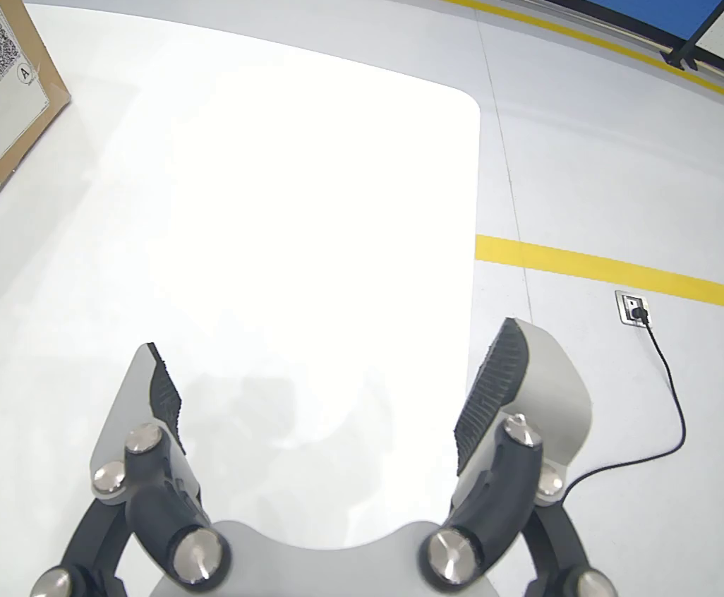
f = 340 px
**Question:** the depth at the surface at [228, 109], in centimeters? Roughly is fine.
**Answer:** 31 cm

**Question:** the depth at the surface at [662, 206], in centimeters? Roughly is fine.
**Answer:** 127 cm

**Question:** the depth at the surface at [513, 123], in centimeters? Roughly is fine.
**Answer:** 133 cm

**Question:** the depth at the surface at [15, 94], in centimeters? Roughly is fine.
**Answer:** 24 cm

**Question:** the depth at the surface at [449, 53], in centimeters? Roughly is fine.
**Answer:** 147 cm

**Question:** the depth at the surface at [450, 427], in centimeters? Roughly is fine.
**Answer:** 23 cm

